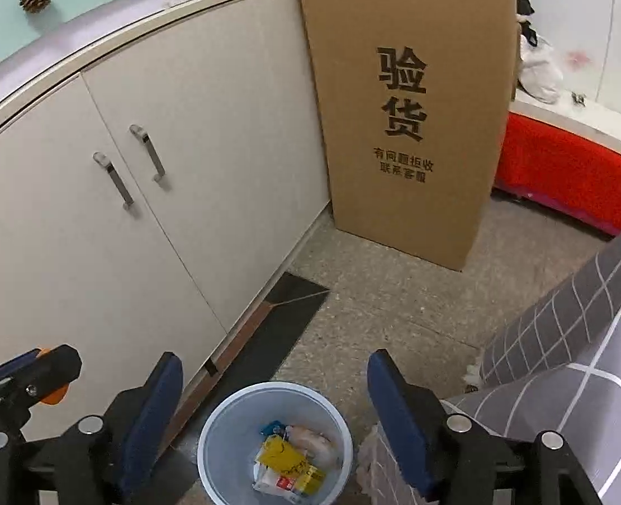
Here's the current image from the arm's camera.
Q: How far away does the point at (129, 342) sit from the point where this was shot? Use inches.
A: 21.5 in
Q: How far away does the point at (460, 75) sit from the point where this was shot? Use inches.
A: 22.5 in
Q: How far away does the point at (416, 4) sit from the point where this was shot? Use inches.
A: 19.7 in
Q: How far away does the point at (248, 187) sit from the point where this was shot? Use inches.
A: 28.2 in
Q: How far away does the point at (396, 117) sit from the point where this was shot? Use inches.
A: 28.4 in
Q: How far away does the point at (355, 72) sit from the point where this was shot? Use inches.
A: 26.9 in
